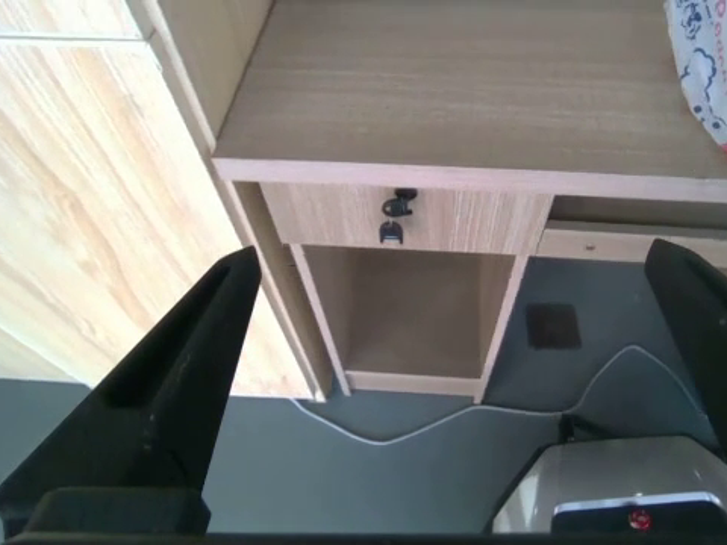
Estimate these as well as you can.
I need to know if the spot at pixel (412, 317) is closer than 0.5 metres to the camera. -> No.
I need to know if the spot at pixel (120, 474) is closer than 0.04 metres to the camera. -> No.
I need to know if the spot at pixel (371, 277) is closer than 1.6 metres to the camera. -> Yes.
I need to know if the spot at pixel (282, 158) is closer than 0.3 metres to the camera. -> No.
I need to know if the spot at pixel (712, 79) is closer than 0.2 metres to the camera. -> No.
